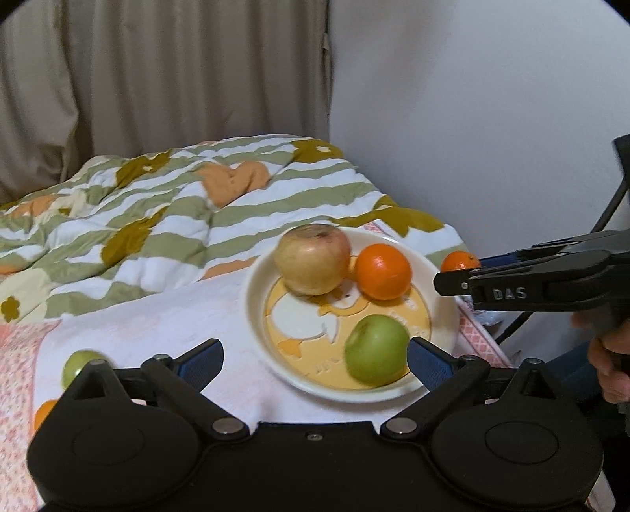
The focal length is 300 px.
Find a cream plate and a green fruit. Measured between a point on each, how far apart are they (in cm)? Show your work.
Cream plate: pixel (261, 283), depth: about 28.2 cm
Green fruit: pixel (375, 351), depth: about 20.7 cm
Offset across the image: about 10.7 cm
Depth offset = 28.2 - 20.7 = 7.5 cm
Total distance = sqrt(offset across the image^2 + depth offset^2) = sqrt(10.7^2 + 7.5^2) = 13.1 cm
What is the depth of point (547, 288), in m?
0.112
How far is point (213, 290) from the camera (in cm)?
30.5
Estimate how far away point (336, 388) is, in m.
0.206
